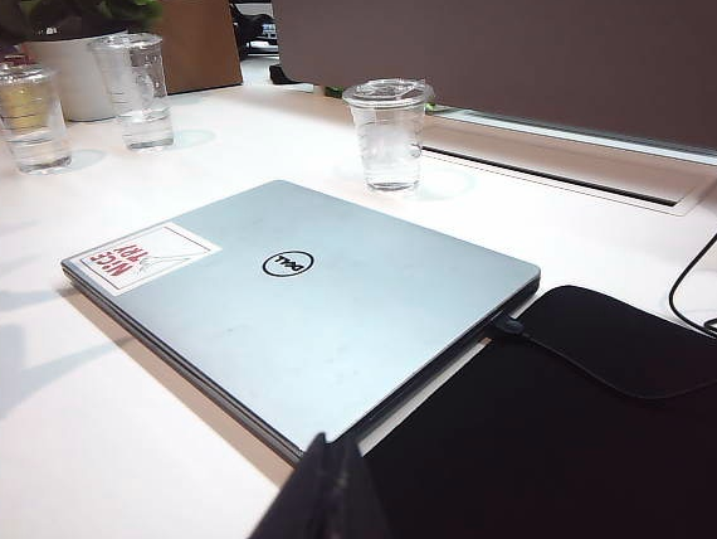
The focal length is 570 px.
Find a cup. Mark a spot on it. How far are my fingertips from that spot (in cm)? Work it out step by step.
Where the fingertips would meet: pixel (337, 457), depth ≈ 9.6 cm
Cup: pixel (386, 136), depth ≈ 58.2 cm
Forward = object depth − fingertip depth = 58.2 − 9.6 = 48.6 cm
Right of the fingertips ≈ 0.5 cm
Down from the fingertips ≈ -13.7 cm
Distance = √(forward² + right² + down²) = √(48.6² + 0.5² + (-13.7)²) = 50.5 cm
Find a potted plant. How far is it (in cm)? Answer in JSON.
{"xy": [69, 9], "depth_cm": 91.5}
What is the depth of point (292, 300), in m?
0.406
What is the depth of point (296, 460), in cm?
28.8
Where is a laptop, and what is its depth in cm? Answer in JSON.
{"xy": [296, 300], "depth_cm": 40.6}
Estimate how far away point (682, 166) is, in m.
0.649
